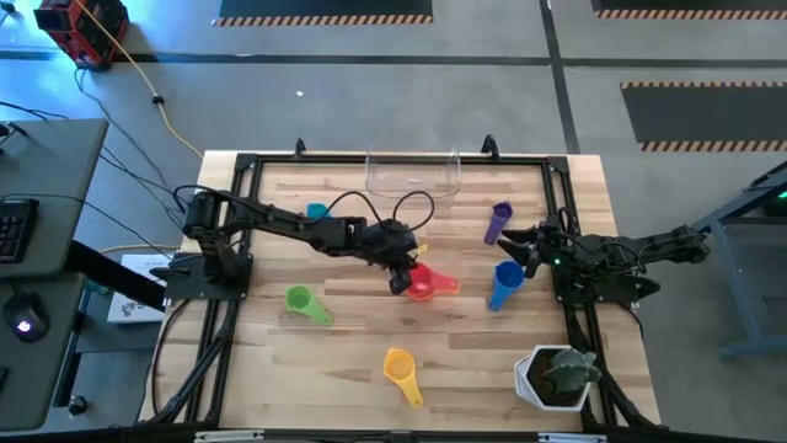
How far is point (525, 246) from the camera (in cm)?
85.4
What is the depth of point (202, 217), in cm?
68.4
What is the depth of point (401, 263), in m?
0.897
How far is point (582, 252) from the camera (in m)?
0.774
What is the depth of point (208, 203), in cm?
69.8
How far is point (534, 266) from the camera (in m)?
0.815
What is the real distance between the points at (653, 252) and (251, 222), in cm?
83.1
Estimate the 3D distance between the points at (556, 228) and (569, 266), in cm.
9.7
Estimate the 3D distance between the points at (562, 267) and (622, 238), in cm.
14.3
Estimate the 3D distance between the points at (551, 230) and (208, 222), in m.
0.673
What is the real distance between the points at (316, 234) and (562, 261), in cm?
53.0
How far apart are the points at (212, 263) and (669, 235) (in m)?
1.022
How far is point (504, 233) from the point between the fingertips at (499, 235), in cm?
2.4
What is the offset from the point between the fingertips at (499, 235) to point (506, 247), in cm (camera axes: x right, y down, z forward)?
0.6, 2.7, -2.9
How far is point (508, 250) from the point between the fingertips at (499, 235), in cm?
4.6
